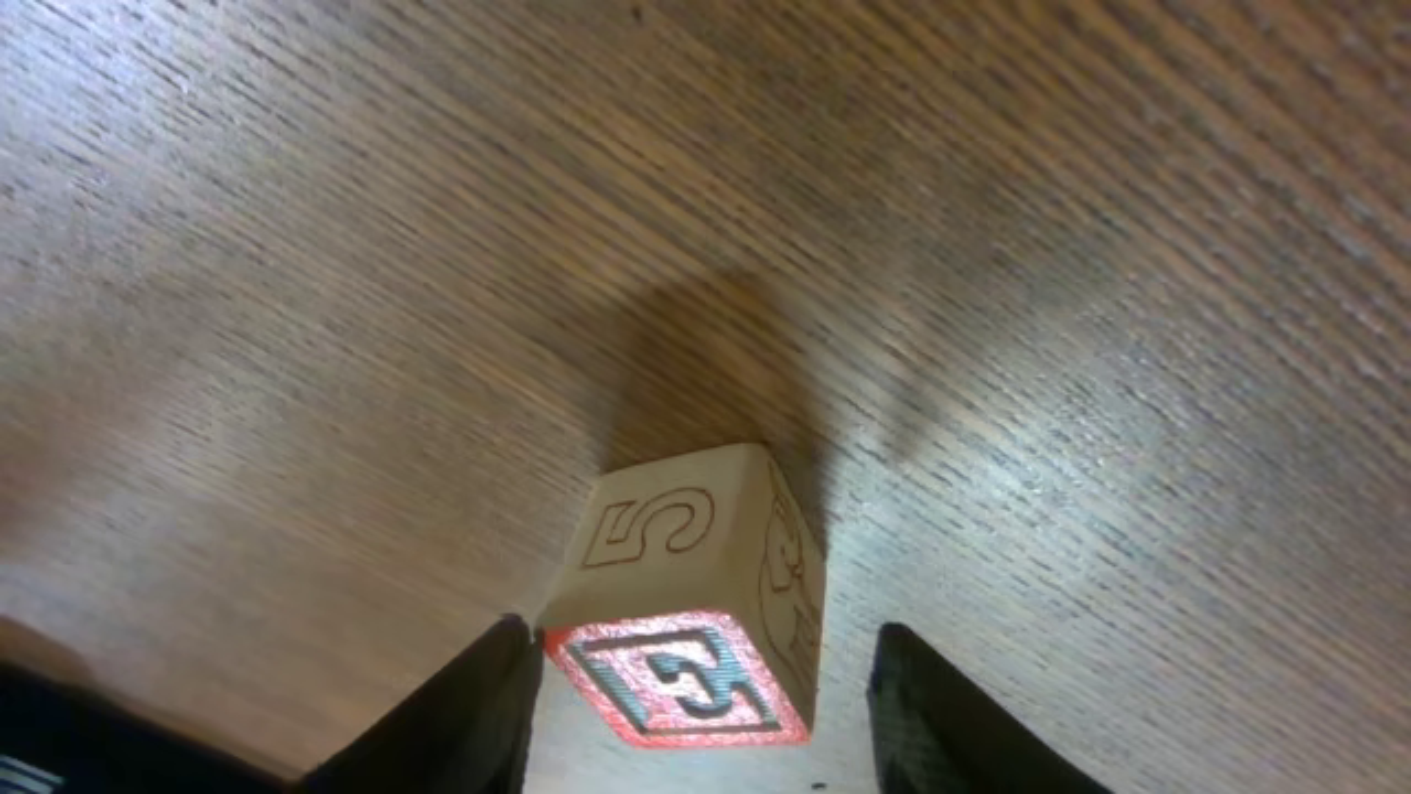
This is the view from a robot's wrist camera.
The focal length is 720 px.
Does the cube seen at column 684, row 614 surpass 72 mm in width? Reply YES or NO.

NO.

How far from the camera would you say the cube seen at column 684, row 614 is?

85 mm.

